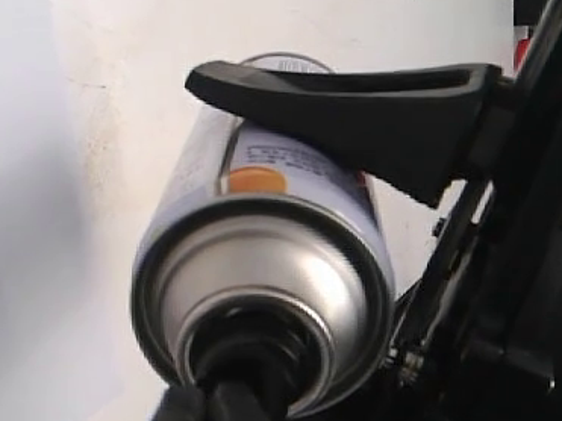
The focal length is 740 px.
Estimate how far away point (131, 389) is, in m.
0.342
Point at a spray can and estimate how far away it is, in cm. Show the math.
Location: (264, 277)
Edge pixels: (149, 228), (390, 323)
Size in pixels = sqrt((390 - 149)**2 + (323 - 228)**2) = 259 px
Actual size ~ 5.8 cm
Depth = focal length * actual size / size in pixels = 740 * 5.8 / 259 = 16.6 cm
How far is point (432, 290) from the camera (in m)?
0.216
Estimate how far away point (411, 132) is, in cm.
19.2
